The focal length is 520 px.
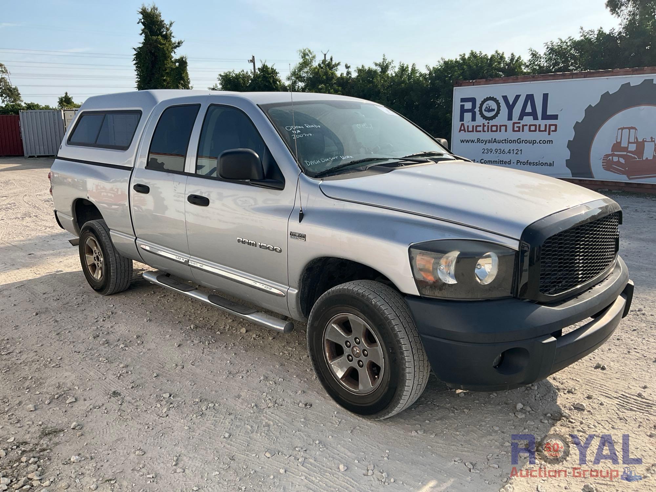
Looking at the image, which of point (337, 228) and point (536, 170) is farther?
point (536, 170)

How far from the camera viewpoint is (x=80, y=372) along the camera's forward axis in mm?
3891

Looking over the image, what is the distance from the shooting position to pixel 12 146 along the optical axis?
2725cm

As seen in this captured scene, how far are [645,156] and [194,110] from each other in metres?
11.8

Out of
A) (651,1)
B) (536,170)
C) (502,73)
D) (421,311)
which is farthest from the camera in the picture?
(651,1)

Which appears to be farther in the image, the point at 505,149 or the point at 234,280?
the point at 505,149

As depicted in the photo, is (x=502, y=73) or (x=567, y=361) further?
(x=502, y=73)

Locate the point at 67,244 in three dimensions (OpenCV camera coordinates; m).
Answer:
(-4.01, -0.02, 7.95)

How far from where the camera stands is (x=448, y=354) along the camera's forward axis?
2.67 metres

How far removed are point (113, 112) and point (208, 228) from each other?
2.15 metres

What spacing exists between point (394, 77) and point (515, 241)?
23.8 m

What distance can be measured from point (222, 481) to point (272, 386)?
982mm

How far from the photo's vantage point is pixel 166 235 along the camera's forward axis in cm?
443

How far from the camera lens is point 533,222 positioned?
106 inches

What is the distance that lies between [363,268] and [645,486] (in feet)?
6.19

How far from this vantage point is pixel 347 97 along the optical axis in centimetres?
455

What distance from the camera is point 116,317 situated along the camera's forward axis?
496 centimetres

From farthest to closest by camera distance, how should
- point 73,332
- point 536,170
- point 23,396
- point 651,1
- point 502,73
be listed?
point 651,1 > point 502,73 > point 536,170 > point 73,332 > point 23,396

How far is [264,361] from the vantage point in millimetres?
4008

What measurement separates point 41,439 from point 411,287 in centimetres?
236

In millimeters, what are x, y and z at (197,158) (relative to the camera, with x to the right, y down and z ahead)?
(-1029, -694, 4094)

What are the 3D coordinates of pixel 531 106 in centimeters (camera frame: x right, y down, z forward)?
(540, -370, 1372)

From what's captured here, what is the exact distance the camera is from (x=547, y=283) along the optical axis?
2705 mm
